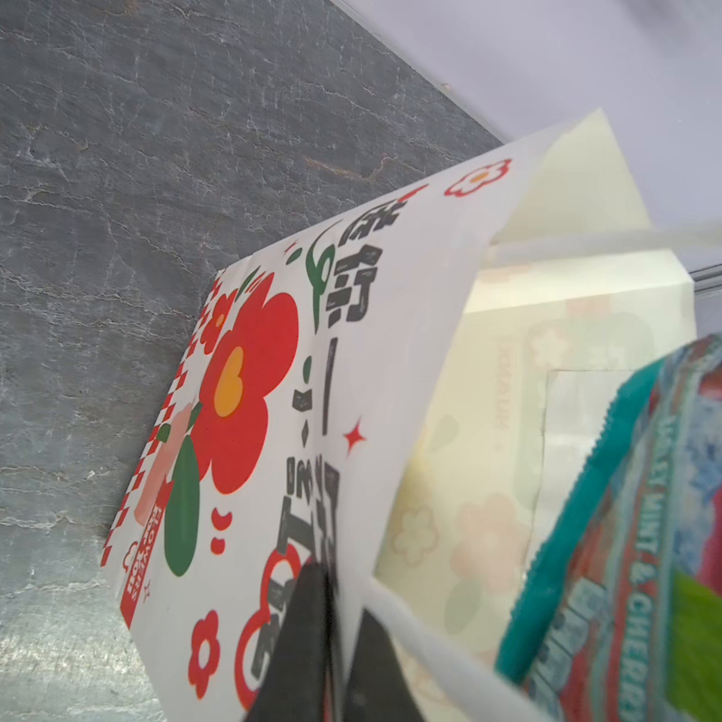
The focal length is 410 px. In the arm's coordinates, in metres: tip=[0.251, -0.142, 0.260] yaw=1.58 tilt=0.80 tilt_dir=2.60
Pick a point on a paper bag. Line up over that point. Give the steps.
Paper bag: at (286, 429)
Where the gripper would land: (278, 563)
Error right in the image ≈ 0.008 m
Error up in the image ≈ 0.036 m
Image right, in the arm's axes = (cos(yaw), sin(yaw)) = (cos(1.58), sin(1.58)) = (-0.009, 1.000)
Image up, in the arm's axes = (-sin(yaw), cos(yaw)) = (-1.000, -0.009)
Move = error right × image right + error up × image up = 0.008 × (-0.009, 1.000) + 0.036 × (-1.000, -0.009) = (-0.036, 0.008) m
Goal = tip + move = (0.251, -0.142) + (-0.036, 0.008) = (0.215, -0.134) m
Length of the move = √((-0.036)² + 0.008²) = 0.037 m
Lined up to begin with (within 0.02 m)? 0.037 ≥ 0.02, so no
